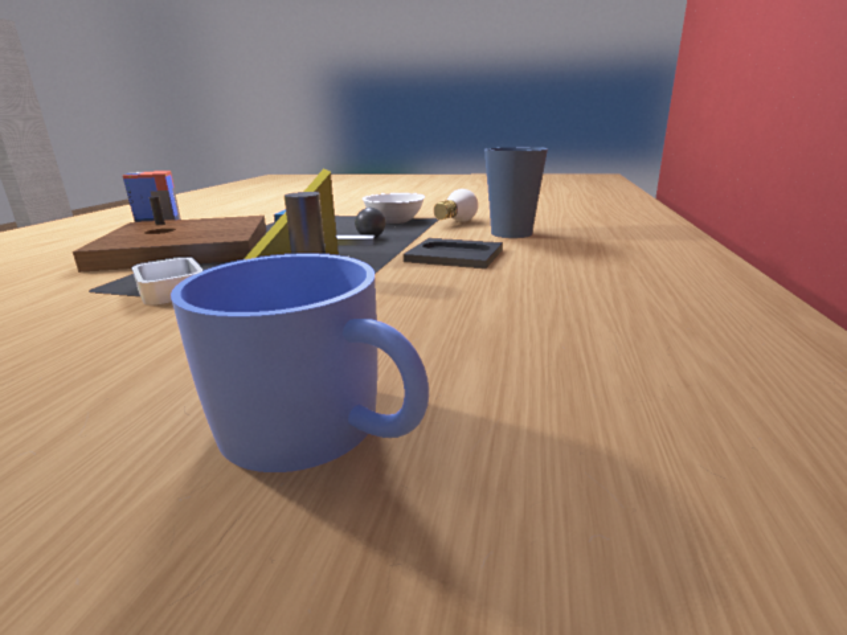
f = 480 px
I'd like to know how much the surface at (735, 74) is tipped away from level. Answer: ~90 deg
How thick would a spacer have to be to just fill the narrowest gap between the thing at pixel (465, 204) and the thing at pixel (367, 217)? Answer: ~0.08 m
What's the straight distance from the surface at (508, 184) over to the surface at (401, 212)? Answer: ~0.17 m
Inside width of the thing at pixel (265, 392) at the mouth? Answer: ~0.08 m
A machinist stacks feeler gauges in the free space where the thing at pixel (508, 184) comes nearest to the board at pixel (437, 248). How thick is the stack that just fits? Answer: ~0.06 m
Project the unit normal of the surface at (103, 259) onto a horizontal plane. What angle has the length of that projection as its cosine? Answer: ~0 deg
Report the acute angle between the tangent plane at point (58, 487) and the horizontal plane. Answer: ~0 deg
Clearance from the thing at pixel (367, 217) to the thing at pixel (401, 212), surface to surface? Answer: ~0.05 m
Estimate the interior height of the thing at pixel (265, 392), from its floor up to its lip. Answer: ~0.07 m
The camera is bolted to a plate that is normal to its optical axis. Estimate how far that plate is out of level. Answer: ~67 deg
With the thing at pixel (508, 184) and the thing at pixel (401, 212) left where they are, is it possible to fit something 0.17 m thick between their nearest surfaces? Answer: No
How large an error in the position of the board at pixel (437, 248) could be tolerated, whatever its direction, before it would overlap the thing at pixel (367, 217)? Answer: ~0.07 m
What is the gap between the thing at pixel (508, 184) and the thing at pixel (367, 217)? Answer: ~0.14 m
